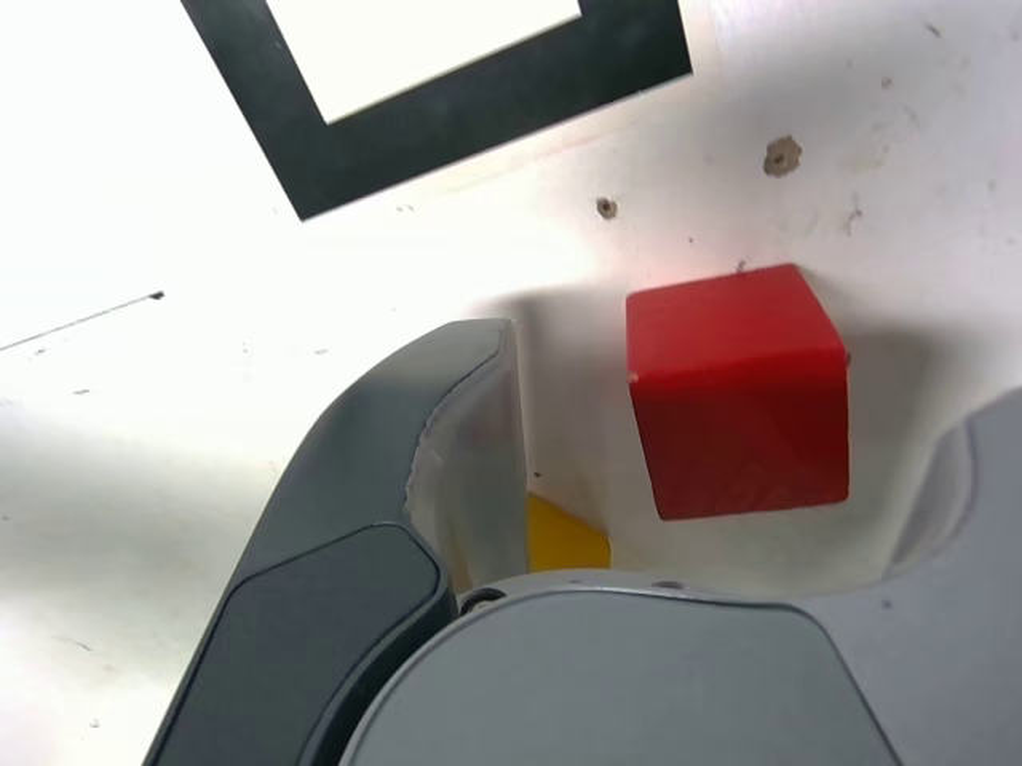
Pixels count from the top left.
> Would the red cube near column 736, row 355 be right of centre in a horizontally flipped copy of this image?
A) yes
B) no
B)
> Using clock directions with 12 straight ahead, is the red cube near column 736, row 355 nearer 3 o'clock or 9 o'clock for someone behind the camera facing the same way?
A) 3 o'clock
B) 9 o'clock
A)
